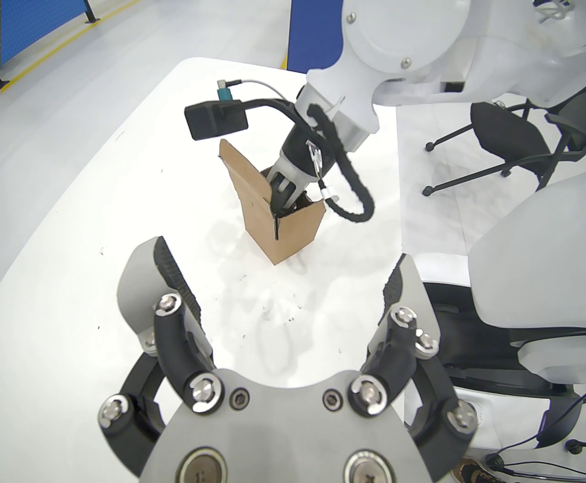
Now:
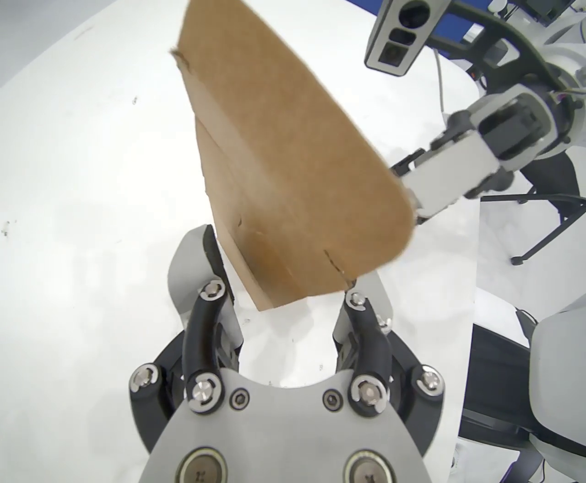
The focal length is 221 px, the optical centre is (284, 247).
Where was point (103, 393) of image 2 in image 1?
hidden
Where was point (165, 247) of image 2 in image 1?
[193, 244]
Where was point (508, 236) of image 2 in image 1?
[501, 209]
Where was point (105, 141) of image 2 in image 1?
[149, 196]
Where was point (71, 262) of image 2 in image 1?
hidden
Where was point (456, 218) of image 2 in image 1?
[380, 194]
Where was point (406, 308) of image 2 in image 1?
[347, 255]
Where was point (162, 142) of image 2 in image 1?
[181, 190]
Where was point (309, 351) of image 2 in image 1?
[284, 287]
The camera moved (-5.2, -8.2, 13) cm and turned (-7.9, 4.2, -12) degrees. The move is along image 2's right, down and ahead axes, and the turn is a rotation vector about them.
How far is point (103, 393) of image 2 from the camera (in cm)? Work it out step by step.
Match in image 1: hidden, so can't triangulate
Depth ≈ 14.9 cm
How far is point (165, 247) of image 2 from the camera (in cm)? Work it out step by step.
Match in image 1: (193, 244)
Lens distortion: small
Without the rotation = (193, 244) rotated by (7.9, -4.2, 12) degrees = (178, 191)
Parallax in y = 191 - 247 = -56 px
Pixels from centre = 191 - 247 = -56 px
Depth = (focal length · move down - pixels from centre · move ahead) / parallax = (221 · (-8.2) - (-56) · 13) / (-56) = (-1812.2 - (-728)) / (-56) = -1084.2 / (-56) = 19.4 cm
